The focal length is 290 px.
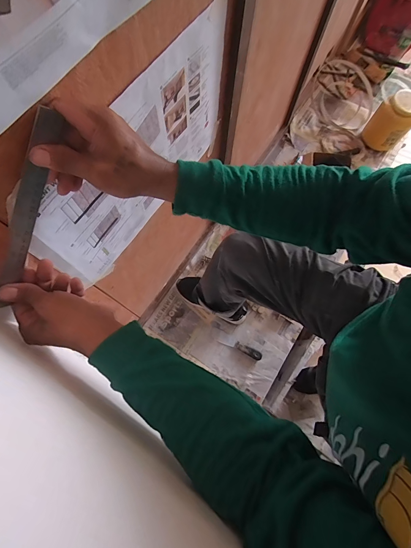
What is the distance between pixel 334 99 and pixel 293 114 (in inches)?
8.41

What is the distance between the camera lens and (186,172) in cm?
32.4

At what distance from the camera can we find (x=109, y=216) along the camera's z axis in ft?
1.623

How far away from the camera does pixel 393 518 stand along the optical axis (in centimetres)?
21.5

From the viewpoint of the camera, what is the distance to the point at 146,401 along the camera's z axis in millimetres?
310

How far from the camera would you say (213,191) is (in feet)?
1.096

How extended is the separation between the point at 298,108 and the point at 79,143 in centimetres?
136.1

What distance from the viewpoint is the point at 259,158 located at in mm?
1224

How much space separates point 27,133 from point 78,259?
0.242 metres

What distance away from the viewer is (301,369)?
1.257 metres

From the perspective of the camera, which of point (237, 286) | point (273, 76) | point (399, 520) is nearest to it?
point (399, 520)

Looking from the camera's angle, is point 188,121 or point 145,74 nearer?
point 145,74

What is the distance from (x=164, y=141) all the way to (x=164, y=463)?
0.485 meters

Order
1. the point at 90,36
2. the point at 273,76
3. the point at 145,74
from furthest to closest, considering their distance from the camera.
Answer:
the point at 273,76 → the point at 145,74 → the point at 90,36

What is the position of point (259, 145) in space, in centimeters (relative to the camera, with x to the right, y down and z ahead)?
(21.3, -51.1, 112.7)

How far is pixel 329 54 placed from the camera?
1315 millimetres

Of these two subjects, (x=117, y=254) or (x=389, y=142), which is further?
(x=389, y=142)

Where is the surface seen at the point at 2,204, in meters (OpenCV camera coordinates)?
(-0.220, -0.075, 0.299)

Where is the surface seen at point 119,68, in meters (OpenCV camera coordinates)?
(-0.103, -0.246, 0.327)

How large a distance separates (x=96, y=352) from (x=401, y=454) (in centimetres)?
28.9

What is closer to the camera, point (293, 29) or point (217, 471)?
point (217, 471)

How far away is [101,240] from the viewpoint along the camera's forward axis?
524 mm

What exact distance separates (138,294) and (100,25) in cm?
69.5
